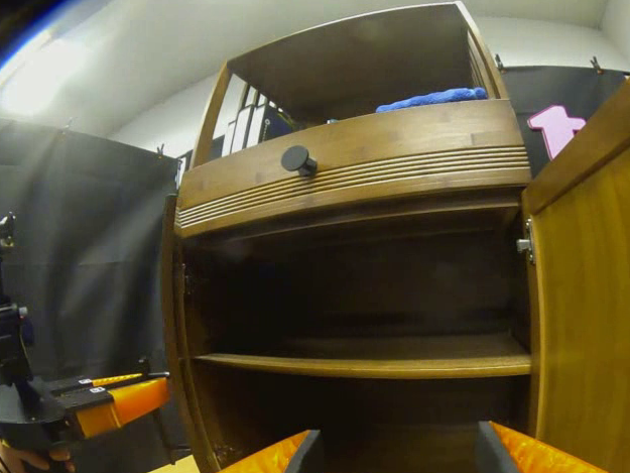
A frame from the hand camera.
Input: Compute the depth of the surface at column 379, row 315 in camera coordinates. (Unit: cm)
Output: It's roughly 73.0 cm from the lens.
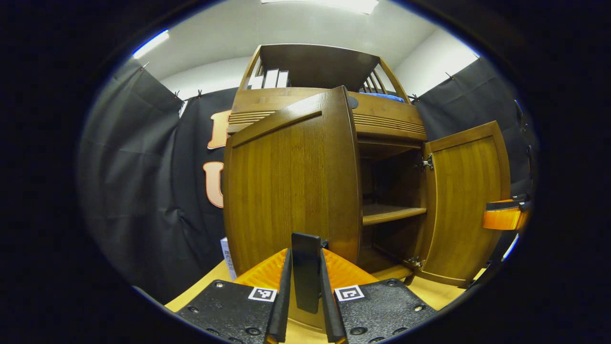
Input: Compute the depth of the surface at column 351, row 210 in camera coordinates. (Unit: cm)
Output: It's roughly 14.5 cm from the lens.
